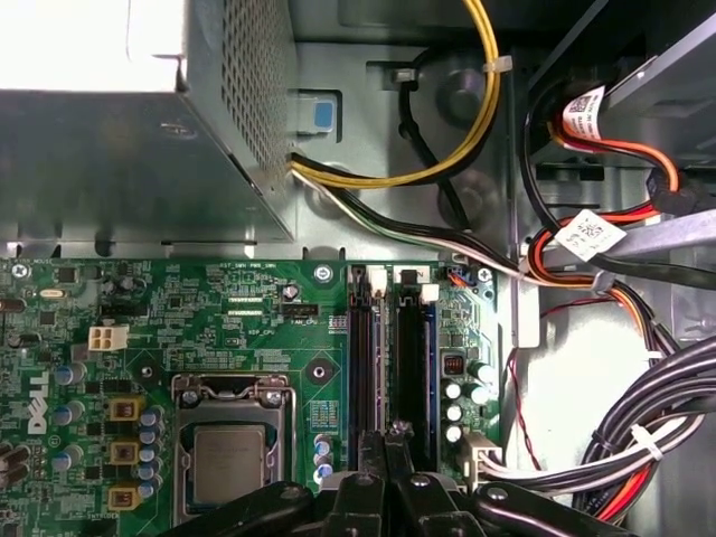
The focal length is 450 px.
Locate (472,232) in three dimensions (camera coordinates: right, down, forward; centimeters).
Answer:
(5.5, -2.0, 21.2)

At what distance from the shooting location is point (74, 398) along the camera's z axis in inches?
7.50

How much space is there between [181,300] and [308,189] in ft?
0.251

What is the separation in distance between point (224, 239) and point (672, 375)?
17.9cm

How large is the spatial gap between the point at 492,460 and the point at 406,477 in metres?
0.081

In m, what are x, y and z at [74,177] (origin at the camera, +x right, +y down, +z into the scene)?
(-0.064, -0.022, 0.099)

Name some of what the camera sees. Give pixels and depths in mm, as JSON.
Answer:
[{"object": "power supply box", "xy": [124, 124], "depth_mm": 69}, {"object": "processor socket", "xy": [228, 452], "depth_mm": 187}]

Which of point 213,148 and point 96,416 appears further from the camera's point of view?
point 96,416

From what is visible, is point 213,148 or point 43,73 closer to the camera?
point 43,73

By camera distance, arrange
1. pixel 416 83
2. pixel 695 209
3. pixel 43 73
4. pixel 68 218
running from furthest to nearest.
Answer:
pixel 416 83
pixel 68 218
pixel 695 209
pixel 43 73

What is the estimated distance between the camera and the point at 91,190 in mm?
111

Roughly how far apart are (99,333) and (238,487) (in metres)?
0.088

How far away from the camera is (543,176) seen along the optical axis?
0.211 meters

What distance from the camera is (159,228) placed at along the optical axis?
0.169 m

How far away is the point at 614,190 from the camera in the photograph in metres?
0.211

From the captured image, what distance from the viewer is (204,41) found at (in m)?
0.067

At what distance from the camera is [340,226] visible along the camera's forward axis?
210 millimetres

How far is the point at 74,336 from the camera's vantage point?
0.192 metres
